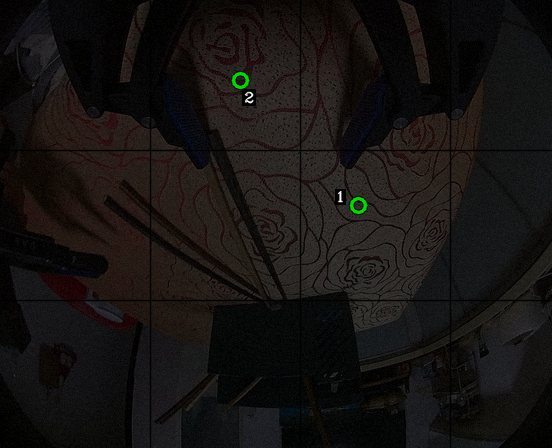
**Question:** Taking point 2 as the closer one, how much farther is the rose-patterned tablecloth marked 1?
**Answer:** 6.8 centimetres

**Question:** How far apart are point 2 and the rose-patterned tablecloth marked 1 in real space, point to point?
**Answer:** 12.9 centimetres

